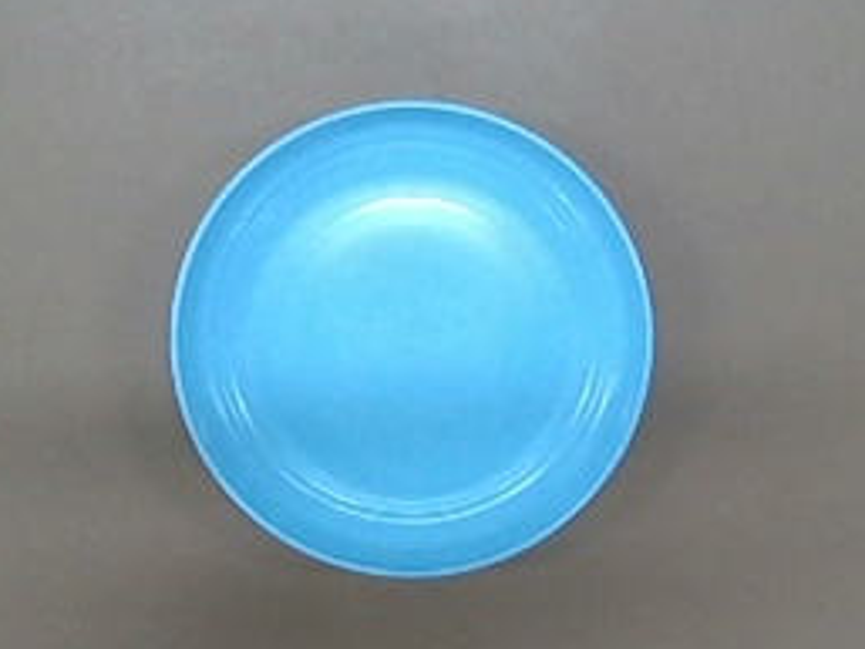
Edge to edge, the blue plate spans 19.6 cm.
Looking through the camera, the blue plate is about 55.4 cm away.
